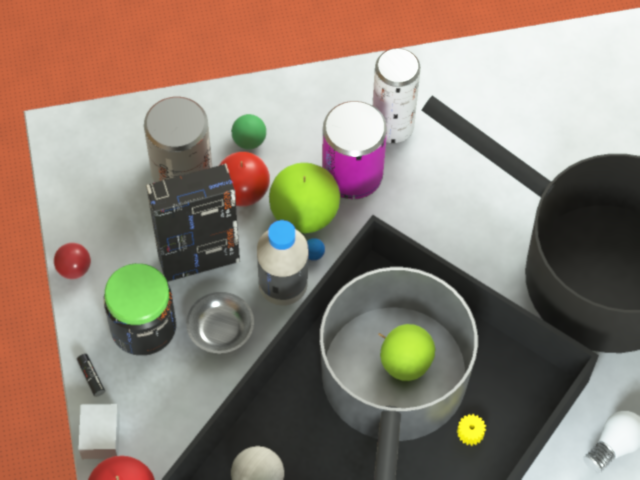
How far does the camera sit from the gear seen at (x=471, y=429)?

around 1.84 m

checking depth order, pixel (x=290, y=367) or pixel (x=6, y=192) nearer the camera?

pixel (x=290, y=367)

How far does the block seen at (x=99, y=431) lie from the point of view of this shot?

around 1.80 m

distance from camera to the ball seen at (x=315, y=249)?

around 1.92 m

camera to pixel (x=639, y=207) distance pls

around 1.96 m

